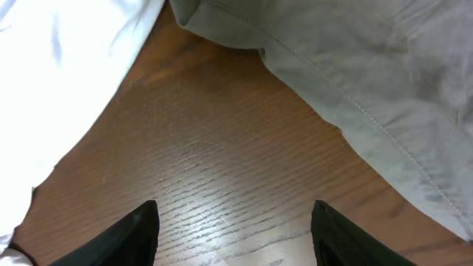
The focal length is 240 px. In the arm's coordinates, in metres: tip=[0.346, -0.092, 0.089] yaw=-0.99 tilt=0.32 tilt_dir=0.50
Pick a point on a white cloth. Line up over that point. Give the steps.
White cloth: at (71, 41)
Where the gripper would land: (231, 161)
Gap right in the picture ≈ -0.121 m
Gap up in the picture ≈ 0.093 m
Picture right, in the arm's axes = (cos(yaw), sin(yaw)) = (cos(-0.99), sin(-0.99)) = (0.549, -0.836)
Picture up, in the arm's axes = (-sin(yaw), cos(yaw)) = (0.836, 0.549)
Move = gap right × picture right + gap up × picture up = -0.121 × (0.549, -0.836) + 0.093 × (0.836, 0.549) = (0.011, 0.152) m
Goal = tip + move = (0.346, -0.092) + (0.011, 0.152) = (0.357, 0.060) m
Distance to move = √(0.011² + 0.152²) = 0.152 m
Lined up before the move (within 0.02 m)? 0.152 ≥ 0.02, so no
